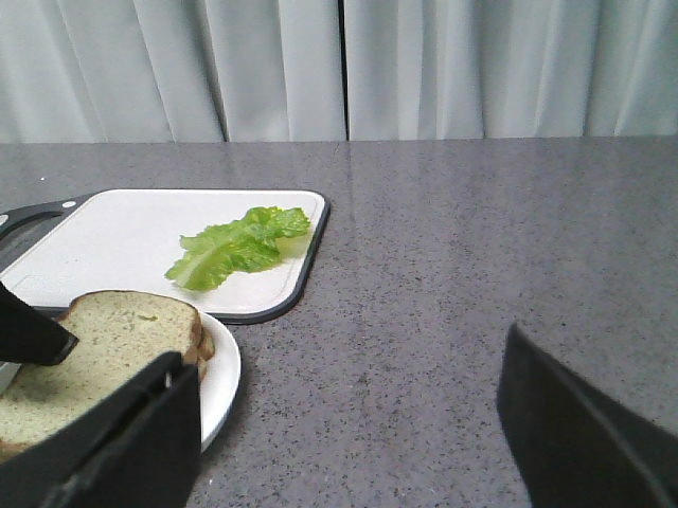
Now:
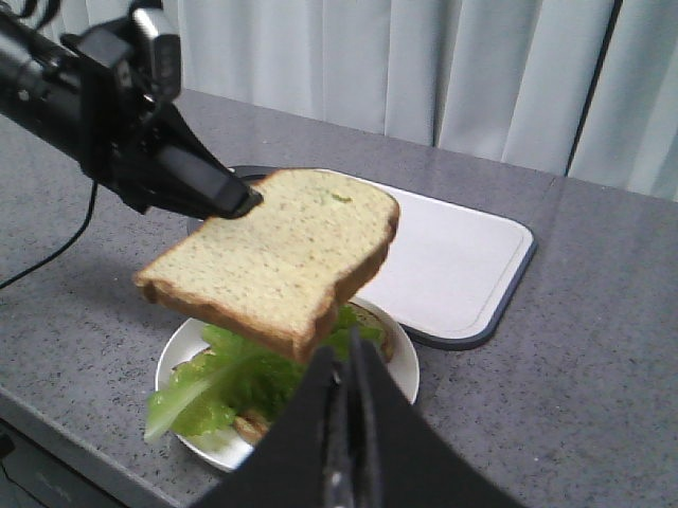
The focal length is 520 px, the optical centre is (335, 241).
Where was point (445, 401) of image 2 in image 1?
[266, 368]
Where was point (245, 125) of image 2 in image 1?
[17, 166]
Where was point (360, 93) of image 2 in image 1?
[136, 106]
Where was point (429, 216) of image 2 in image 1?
[229, 207]
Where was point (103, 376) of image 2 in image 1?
out of view
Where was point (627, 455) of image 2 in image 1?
[423, 356]
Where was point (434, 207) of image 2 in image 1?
[233, 198]
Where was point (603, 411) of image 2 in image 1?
[400, 327]
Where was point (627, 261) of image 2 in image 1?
[405, 199]
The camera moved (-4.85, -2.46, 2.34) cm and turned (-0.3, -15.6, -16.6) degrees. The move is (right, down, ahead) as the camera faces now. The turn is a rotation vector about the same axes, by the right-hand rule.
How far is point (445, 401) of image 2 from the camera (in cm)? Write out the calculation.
Same point in image 1: (266, 368)
Lens distortion: small
Corrected for the turn = (266, 368) rotated by (0.3, 15.6, 16.6) degrees = (374, 360)
Disparity in x = 374 - 445 = -71 px
Pixels from centre = 374 - 335 = 39 px
Depth = (focal length * move right - pixels from centre * move ahead) / disparity = (520 * (-4.85) - 39 * 2.34) / (-71) = (-2522 - 91.26) / (-71) = -2613.26 / (-71) = 36.8 cm
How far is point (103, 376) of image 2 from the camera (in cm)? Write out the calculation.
Same point in image 1: out of view, so can't triangulate
Depth ~ 38.3 cm
